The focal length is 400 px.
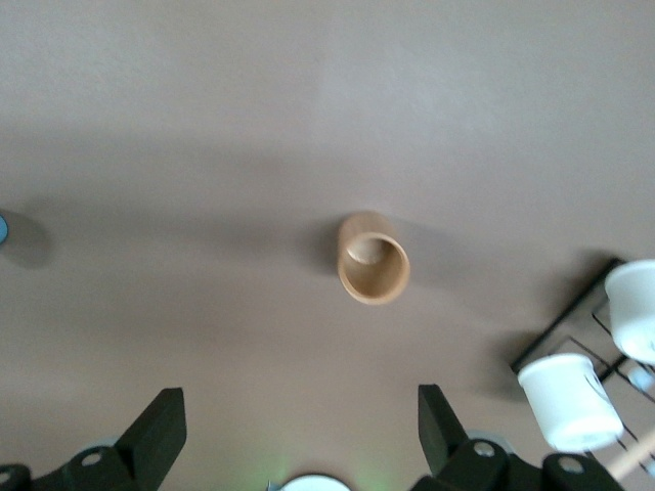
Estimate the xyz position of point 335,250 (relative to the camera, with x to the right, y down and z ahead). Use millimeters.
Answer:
(8, 4, 567)

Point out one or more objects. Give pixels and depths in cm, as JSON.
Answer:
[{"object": "blue cup", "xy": [3, 227], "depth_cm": 55.9}]

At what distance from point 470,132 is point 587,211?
0.200 metres

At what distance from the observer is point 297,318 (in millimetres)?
603

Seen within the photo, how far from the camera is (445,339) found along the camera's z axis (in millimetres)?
605

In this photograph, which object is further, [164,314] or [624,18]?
[164,314]

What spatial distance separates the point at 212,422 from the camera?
66.8 cm

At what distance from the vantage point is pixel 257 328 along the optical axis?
610 millimetres

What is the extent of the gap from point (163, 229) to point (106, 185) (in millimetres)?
96

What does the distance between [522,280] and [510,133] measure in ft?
0.692

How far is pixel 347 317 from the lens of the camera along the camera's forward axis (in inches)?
23.60

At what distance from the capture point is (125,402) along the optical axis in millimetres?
662

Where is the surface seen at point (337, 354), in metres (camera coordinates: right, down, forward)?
(0.012, 0.168, 0.620)

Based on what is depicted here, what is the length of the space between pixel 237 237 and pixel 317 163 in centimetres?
15.6

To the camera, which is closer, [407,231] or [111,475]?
[111,475]

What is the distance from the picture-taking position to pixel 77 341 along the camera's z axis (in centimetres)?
62.7

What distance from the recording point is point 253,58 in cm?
49.3

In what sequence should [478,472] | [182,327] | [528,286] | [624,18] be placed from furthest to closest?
[182,327] → [528,286] → [624,18] → [478,472]
